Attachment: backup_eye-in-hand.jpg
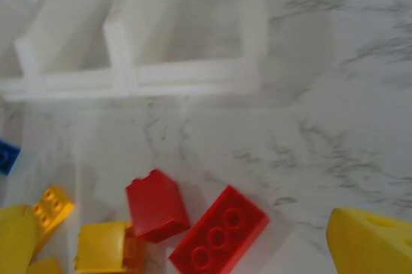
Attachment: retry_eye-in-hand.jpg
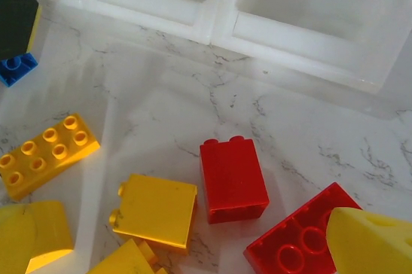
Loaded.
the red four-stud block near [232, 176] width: 3.2 cm.
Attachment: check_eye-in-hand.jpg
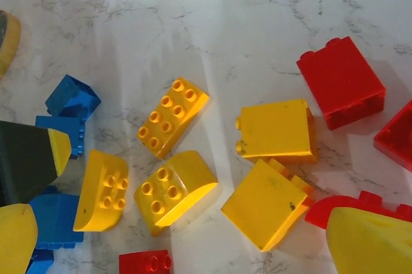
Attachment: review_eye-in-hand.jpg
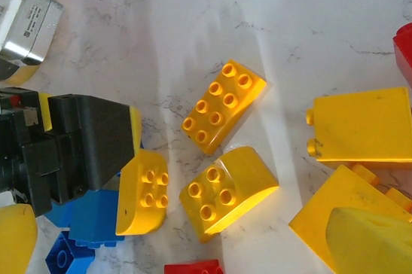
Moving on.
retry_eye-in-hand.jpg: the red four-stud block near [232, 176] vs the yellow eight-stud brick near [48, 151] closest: The red four-stud block.
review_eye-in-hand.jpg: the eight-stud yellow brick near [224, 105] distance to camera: 20.5 cm.
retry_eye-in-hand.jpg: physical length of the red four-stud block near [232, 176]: 4.7 cm.
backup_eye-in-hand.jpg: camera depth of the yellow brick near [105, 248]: 20.4 cm.
